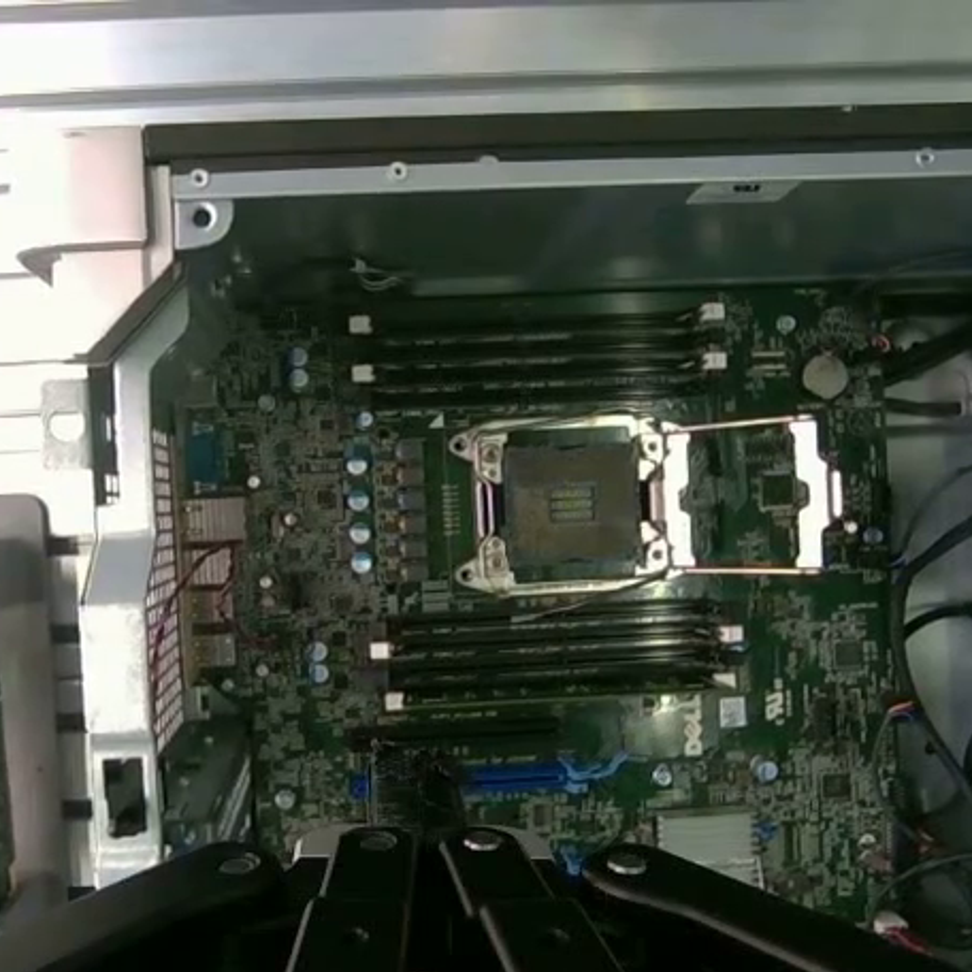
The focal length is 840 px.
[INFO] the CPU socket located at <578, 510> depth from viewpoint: 0.362m.
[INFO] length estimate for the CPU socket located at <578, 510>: 0.140m.
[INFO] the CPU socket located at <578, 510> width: 0.070m.
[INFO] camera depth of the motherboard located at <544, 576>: 0.362m.
